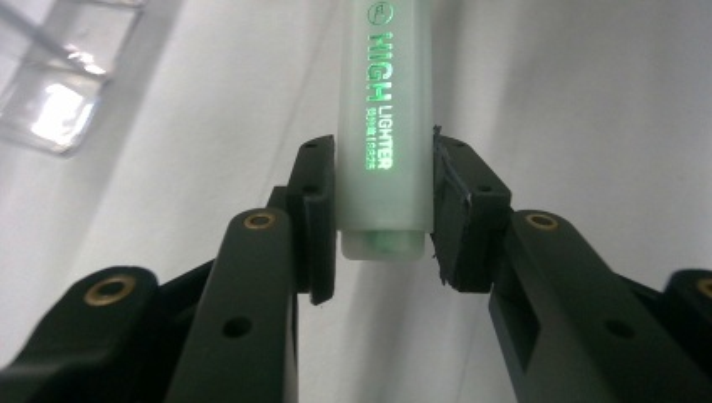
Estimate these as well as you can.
What's the depth of point (578,271) in this frame, in cm? Return JSON.
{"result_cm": 6.2}
How far is the highlighter at pixel (385,126) from me, looking through this camera, in cm? Return JSON.
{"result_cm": 8.3}
Give me the depth of point (548,259). Use cm. Return JSON.
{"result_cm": 6.4}
Determine whether point (2,239) or point (407,204) is closer to the camera. Return JSON.
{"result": "point (407,204)"}
